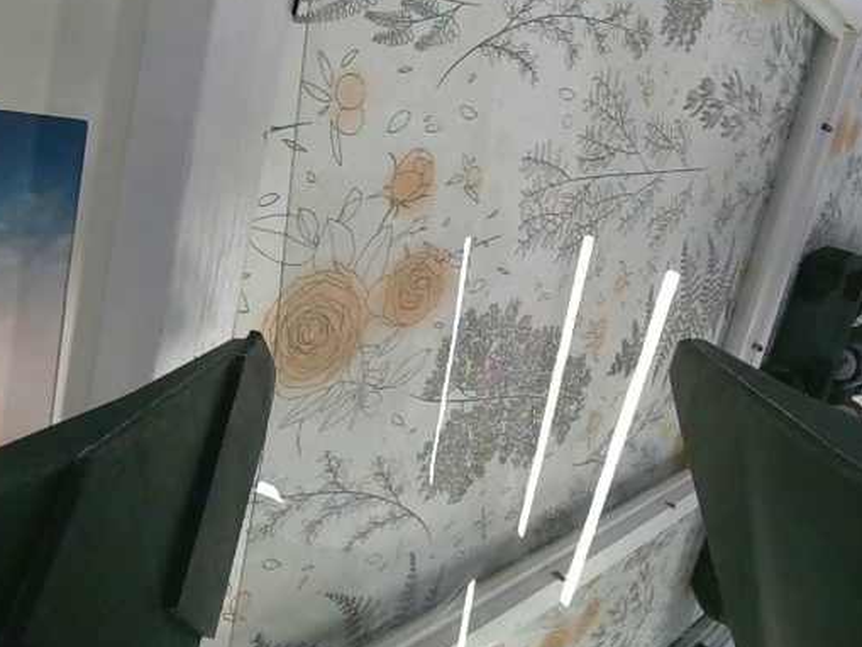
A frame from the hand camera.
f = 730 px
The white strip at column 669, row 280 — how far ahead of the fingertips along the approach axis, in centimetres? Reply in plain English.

Looking down the gripper's axis, the fingertips are behind the white strip at column 669, row 280 by 17.0 centimetres.

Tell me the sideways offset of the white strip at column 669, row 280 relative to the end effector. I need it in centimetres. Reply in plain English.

To line the gripper up with the white strip at column 669, row 280, it needs to move 10.7 centimetres to the right.

